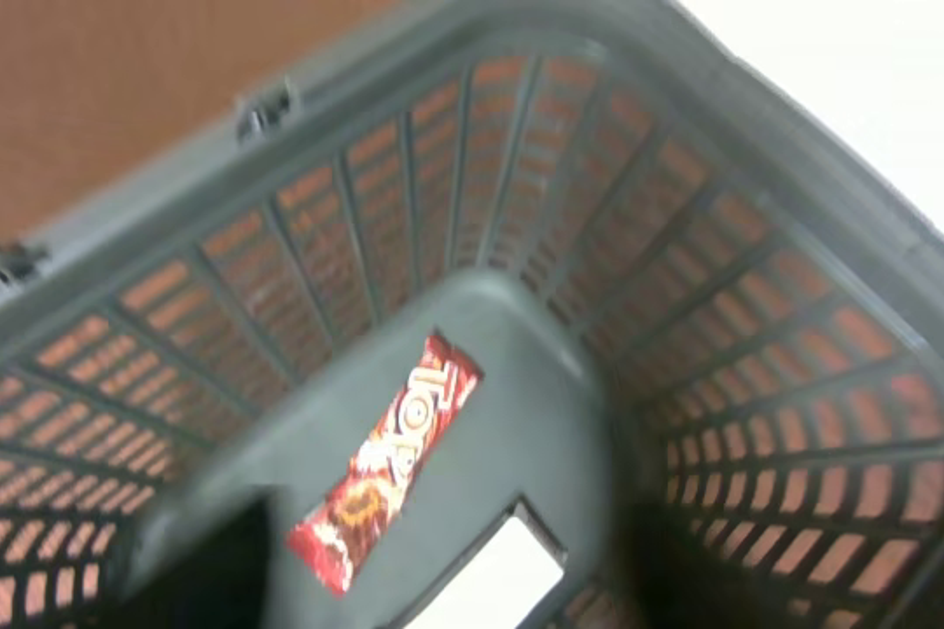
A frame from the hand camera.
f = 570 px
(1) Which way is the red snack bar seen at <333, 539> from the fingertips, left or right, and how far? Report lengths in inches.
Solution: I'd say 3.1 inches to the left.
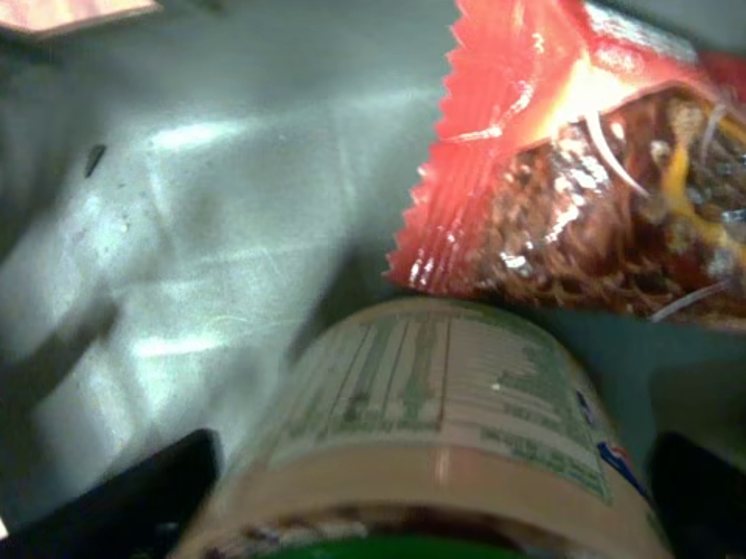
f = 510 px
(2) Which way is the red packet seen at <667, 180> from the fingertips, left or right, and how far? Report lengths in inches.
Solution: I'd say 1.4 inches to the right.
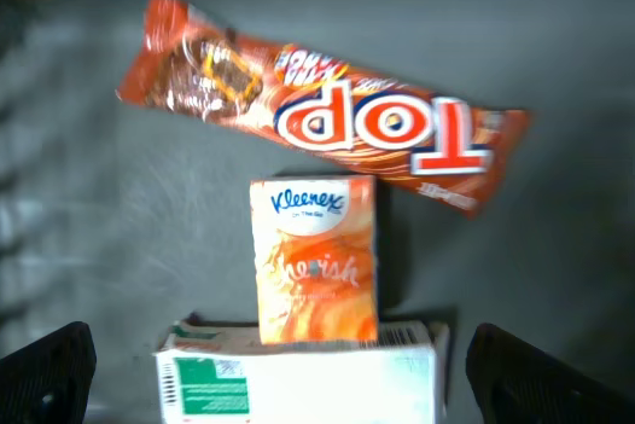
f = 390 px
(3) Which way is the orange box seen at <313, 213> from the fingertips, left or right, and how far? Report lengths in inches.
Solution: I'd say 0.6 inches to the right.
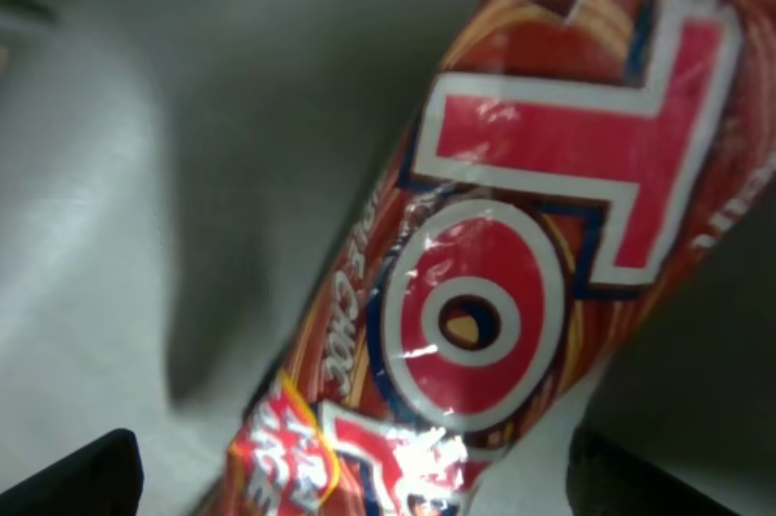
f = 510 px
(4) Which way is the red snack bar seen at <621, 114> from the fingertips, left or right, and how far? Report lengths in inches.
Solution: I'd say 1.4 inches to the right.
